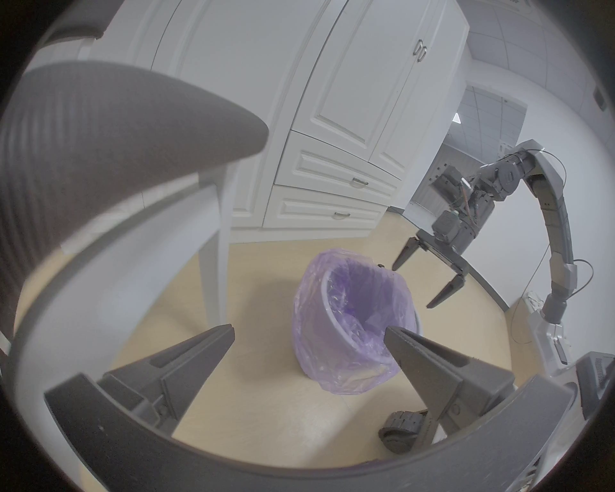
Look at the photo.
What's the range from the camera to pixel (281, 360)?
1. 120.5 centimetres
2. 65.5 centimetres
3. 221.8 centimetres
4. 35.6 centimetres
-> 4. 35.6 centimetres
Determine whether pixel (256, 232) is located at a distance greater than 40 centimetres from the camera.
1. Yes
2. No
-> 1. Yes
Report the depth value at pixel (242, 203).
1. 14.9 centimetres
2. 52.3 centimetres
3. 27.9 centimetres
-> 2. 52.3 centimetres
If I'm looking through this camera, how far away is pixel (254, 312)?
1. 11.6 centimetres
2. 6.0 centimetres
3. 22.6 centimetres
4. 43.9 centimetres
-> 4. 43.9 centimetres
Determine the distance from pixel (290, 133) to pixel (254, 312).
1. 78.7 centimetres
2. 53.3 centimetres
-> 2. 53.3 centimetres
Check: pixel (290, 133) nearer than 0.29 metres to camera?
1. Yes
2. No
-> 2. No
